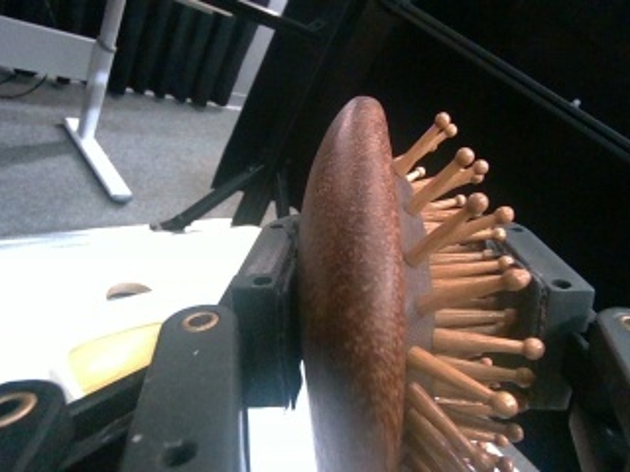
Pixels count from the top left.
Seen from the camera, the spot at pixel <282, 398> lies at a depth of 0.084 m.
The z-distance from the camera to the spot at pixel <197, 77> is 2.336 m.
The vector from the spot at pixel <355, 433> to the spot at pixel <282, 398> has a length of 0.020 m.
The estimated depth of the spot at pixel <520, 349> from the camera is 0.076 m.
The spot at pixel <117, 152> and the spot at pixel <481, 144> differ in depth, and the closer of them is the spot at pixel <481, 144>.
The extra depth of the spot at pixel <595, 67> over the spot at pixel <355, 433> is 0.868 m.
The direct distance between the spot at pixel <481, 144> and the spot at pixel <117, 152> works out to 1.390 m.
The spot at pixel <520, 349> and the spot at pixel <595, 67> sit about 1.135 m from each other.
